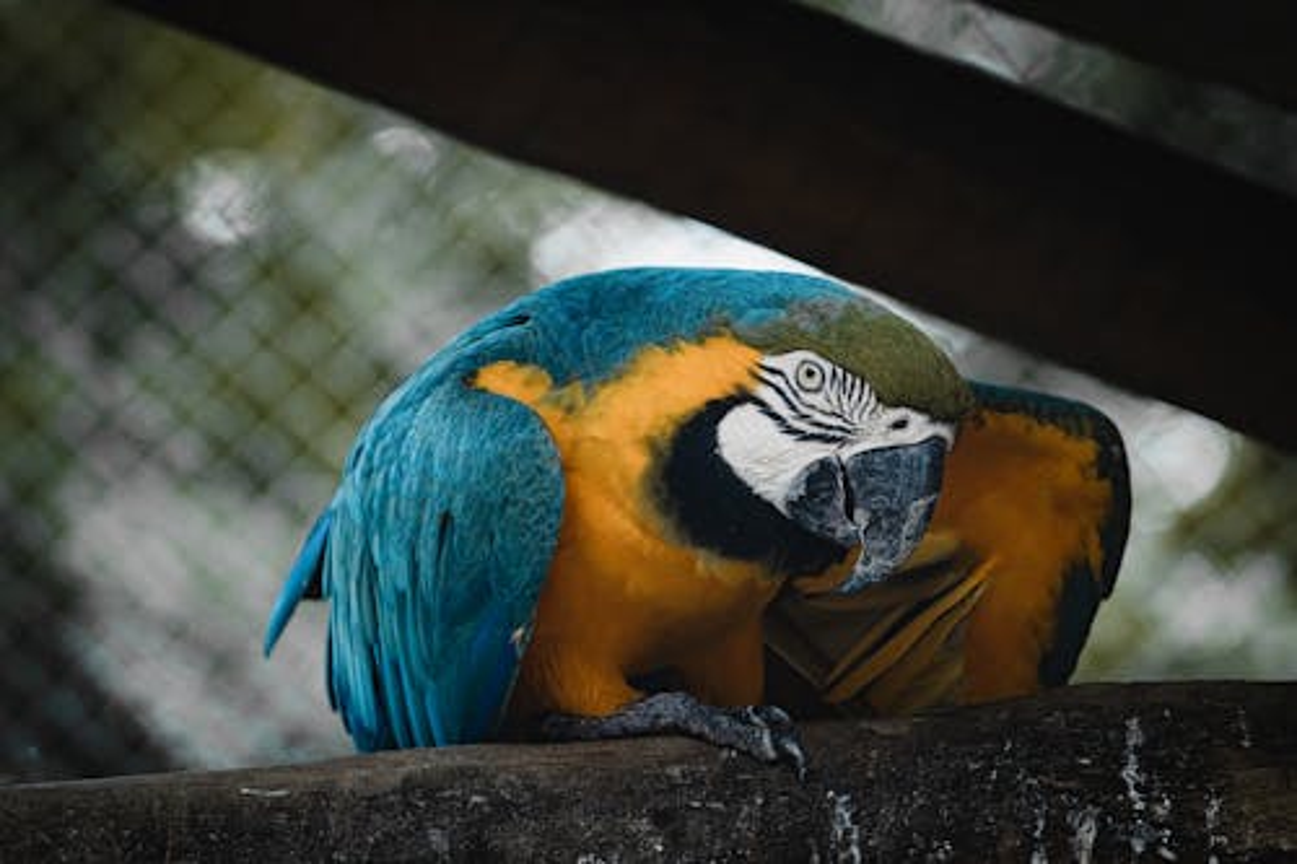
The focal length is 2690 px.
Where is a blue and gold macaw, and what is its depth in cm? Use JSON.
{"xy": [701, 520], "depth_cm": 112.7}
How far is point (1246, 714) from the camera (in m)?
1.05
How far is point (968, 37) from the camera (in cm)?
132.0
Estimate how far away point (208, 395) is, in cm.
155.8
